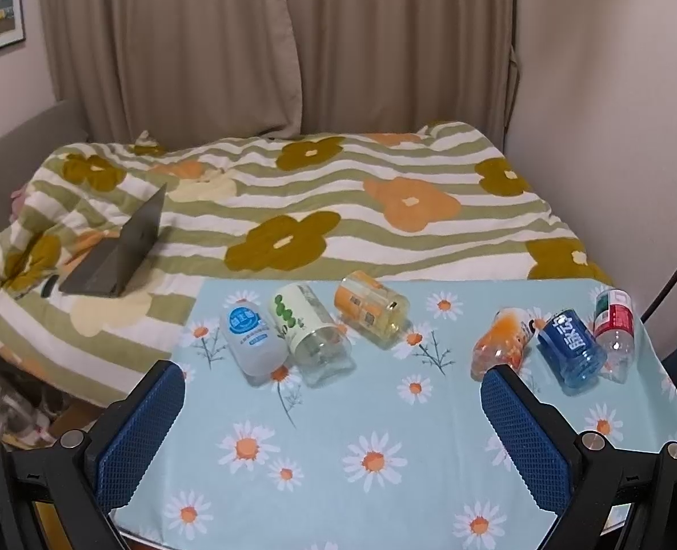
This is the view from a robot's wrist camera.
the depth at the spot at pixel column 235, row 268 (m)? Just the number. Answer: 0.836
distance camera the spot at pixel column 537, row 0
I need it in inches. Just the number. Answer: 35.7
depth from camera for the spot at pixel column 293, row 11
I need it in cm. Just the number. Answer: 112.9
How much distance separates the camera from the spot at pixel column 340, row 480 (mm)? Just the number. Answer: 309
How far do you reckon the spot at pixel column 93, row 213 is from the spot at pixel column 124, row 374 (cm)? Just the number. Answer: 61.6
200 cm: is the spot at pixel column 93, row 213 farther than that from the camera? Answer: No.
